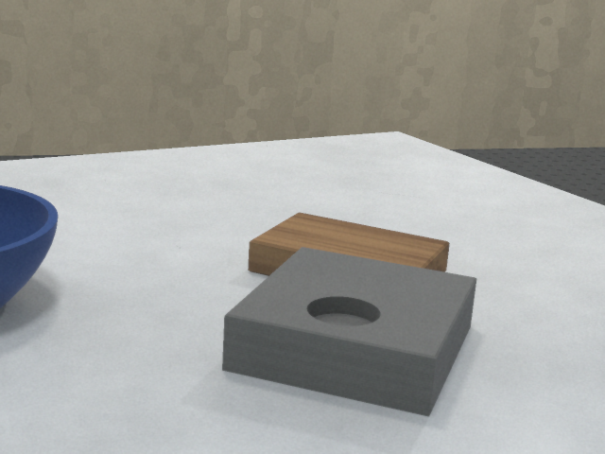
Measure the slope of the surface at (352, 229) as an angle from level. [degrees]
0
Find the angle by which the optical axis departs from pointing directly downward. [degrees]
72
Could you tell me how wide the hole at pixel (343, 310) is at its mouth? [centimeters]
2.1
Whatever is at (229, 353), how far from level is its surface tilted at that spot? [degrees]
90
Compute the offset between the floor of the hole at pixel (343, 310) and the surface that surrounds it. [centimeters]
0.5
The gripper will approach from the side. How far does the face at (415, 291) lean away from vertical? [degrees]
90
